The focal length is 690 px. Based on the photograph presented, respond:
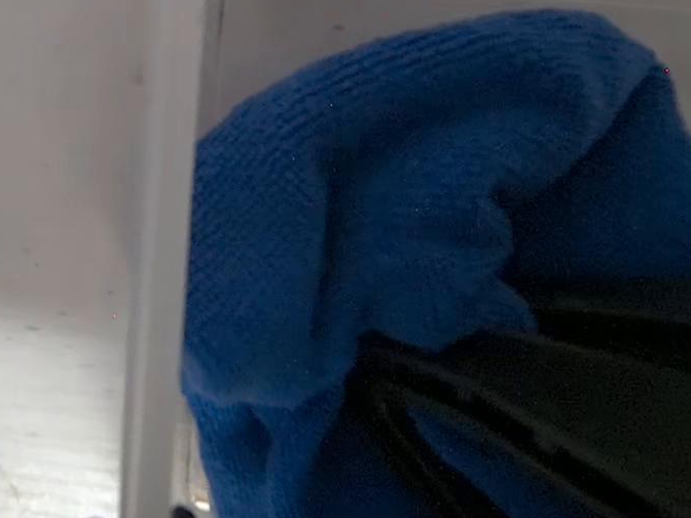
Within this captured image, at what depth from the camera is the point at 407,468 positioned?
11.8 cm

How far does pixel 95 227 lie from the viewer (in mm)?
130

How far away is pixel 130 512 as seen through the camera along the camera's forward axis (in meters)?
0.092

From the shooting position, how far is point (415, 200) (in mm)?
109

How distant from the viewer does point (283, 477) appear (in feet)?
0.370

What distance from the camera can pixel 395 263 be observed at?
0.110 m

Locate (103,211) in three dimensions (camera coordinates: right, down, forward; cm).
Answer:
(-4.7, -0.8, 12.9)

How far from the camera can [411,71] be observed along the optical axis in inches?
4.23

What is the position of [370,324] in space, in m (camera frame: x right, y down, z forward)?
(0.002, 0.009, 0.112)

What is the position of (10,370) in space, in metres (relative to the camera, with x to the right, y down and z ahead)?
(-0.066, 0.022, 0.130)

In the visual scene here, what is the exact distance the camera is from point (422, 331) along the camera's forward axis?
0.365 feet

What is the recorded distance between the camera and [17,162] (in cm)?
12.1
